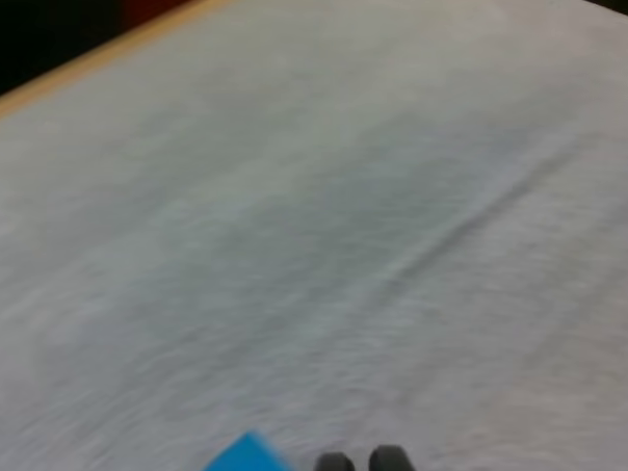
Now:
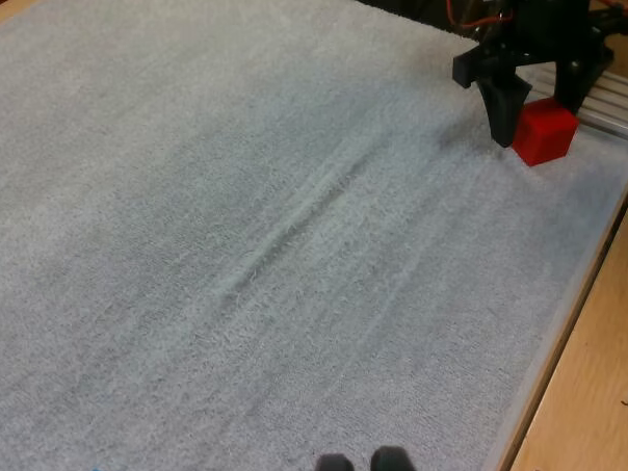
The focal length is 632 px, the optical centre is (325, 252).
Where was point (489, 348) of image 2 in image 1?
out of view
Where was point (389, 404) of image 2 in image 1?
[557, 421]
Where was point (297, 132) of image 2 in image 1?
[486, 127]
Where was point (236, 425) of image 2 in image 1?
[387, 411]
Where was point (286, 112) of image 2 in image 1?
[476, 106]
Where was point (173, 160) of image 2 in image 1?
[355, 146]
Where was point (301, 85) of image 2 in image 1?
[495, 80]
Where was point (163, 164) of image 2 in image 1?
[346, 149]
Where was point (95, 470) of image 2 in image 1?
[247, 431]
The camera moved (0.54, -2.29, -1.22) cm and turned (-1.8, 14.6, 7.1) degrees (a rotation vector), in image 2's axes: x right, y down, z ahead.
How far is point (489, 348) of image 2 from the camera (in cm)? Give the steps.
In image 1: out of view, so can't triangulate
Depth by eye ≈ 40.6 cm
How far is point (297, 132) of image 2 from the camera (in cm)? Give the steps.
In image 1: (486, 127)
Lens distortion: small
Corrected for the turn = (486, 127) rotated by (1.8, -14.6, -7.1) degrees = (305, 101)
Disparity in y = 101 − 132 = -31 px
Pixels from centre = 101 − 252 = -151 px
Depth = (focal length × move down − pixels from centre × move ahead) ÷ disparity = (632 × (-2.29) − (-151) × (-1.22)) ÷ (-31) = (-1447.28 − 184.22) ÷ (-31) = -1631.5 ÷ (-31) = 52.6 cm
